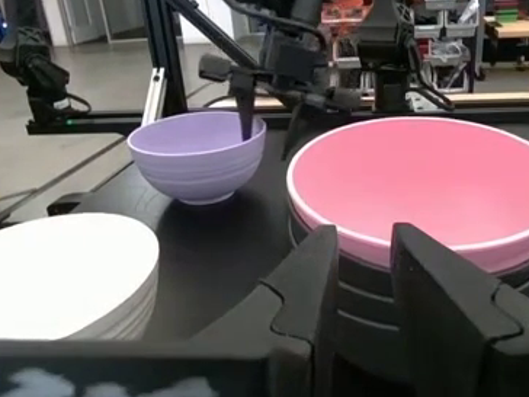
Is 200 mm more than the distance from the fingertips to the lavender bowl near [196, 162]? No
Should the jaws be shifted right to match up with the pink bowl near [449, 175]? Yes
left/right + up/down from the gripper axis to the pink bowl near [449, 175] Right by 0.078 m, then down by 0.062 m
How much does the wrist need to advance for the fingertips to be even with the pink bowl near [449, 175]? About 0.197 m
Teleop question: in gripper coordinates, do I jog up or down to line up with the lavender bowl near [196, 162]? Down
